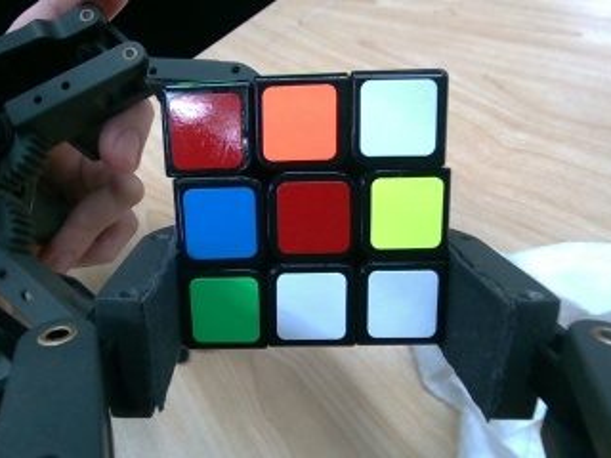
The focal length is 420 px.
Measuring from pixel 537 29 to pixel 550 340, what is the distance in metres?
0.296

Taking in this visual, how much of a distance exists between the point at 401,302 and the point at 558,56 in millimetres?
261

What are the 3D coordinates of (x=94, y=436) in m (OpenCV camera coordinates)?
(-0.023, 0.023, 0.043)

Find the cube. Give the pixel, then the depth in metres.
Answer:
(312, 212), 0.086 metres

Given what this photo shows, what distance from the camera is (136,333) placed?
0.210 ft

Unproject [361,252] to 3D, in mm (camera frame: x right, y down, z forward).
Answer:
(12, 5, 88)

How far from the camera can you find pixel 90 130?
147mm

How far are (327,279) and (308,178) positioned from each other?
2.1cm

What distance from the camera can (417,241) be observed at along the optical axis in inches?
3.47

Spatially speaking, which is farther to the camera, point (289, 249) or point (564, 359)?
point (289, 249)

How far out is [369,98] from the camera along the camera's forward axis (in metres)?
0.084

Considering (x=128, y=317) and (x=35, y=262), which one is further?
(x=35, y=262)

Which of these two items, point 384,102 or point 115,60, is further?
point 115,60

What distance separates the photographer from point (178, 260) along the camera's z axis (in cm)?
8.6

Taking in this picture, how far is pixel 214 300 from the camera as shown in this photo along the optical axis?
8.6 cm

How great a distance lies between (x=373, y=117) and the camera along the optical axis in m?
0.084

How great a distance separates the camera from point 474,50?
0.301m

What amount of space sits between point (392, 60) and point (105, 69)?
245 millimetres

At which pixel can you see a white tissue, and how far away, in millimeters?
(577, 277), 186 millimeters
